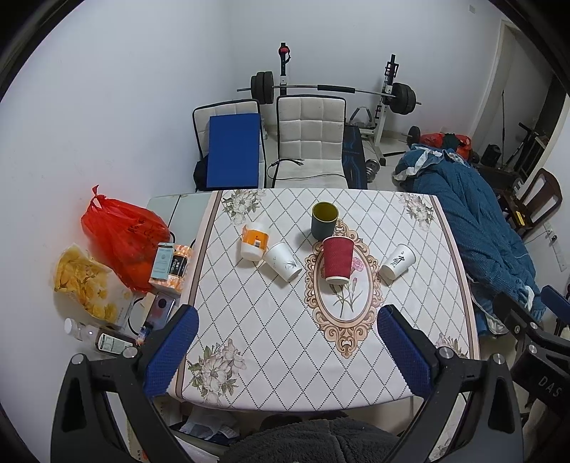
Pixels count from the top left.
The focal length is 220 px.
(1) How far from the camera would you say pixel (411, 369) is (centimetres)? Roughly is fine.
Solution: 7
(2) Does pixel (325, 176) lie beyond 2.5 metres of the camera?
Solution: no
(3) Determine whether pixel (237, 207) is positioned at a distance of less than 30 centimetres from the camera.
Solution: no
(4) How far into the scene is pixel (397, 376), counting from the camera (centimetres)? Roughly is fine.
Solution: 44
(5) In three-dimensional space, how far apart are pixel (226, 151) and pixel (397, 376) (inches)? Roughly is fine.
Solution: 50
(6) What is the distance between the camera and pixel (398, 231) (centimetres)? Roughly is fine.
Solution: 67
